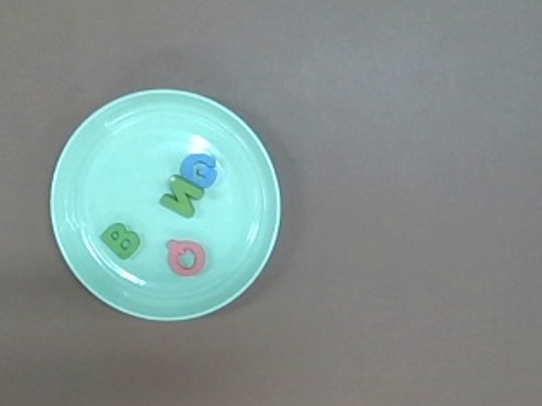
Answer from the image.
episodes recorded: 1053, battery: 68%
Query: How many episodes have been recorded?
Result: 1053 episodes
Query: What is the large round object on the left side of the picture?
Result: a plate
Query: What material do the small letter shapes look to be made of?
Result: foam or plastic
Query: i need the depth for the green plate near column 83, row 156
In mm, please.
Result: 583 mm
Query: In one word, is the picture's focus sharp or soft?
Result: soft
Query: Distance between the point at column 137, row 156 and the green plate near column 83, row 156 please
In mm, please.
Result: 46 mm
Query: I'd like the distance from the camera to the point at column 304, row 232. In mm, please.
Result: 606 mm
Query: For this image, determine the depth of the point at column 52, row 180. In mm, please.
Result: 596 mm
